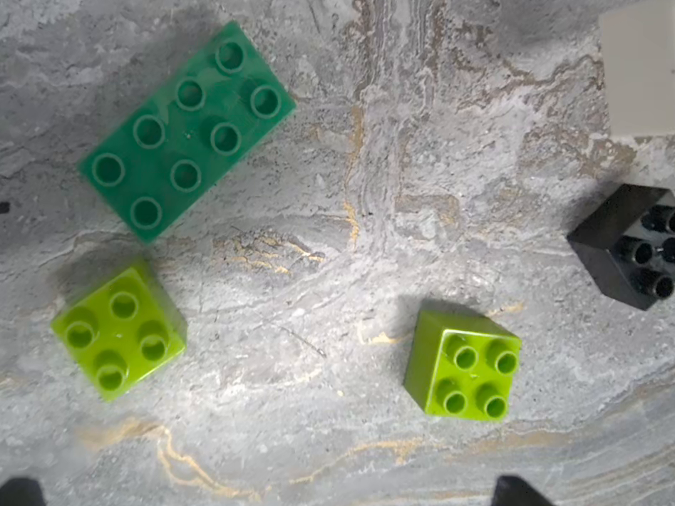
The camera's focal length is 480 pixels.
Query: Centring the dark-green rectangular plastic brick at pixel (223, 102) horizontally in the frame: does it need to travel right or left?
Result: right
Query: Please state how far the dark-green rectangular plastic brick at pixel (223, 102) has to travel left/right, up/down and forward/back, in directions relative to the camera, to get to the lime brick at pixel (123, 331).
Result: left: 3.2 cm, down: 6.5 cm, forward: 0.7 cm
